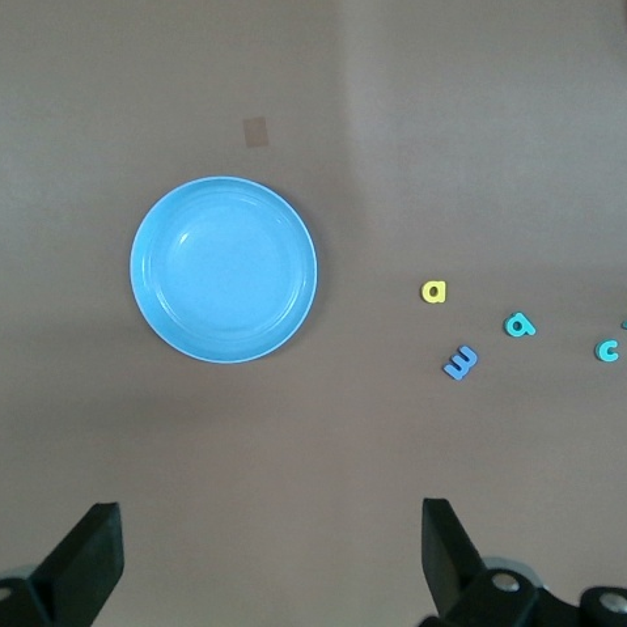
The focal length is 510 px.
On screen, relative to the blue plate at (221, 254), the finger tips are lower.
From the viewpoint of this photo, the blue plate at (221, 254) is 55 cm away.
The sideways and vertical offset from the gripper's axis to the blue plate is 8 cm to the left and 10 cm up.
